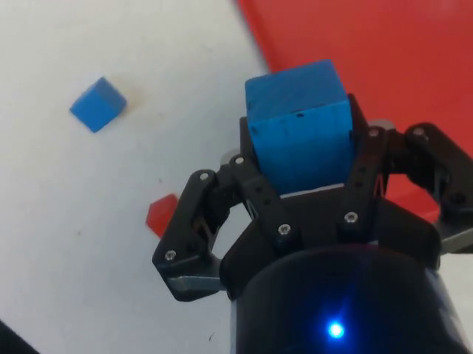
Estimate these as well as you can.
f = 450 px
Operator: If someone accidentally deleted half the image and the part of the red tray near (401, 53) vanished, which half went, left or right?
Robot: right
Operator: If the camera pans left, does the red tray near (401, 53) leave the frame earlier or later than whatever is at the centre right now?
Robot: earlier
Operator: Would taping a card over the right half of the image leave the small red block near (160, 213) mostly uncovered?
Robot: yes
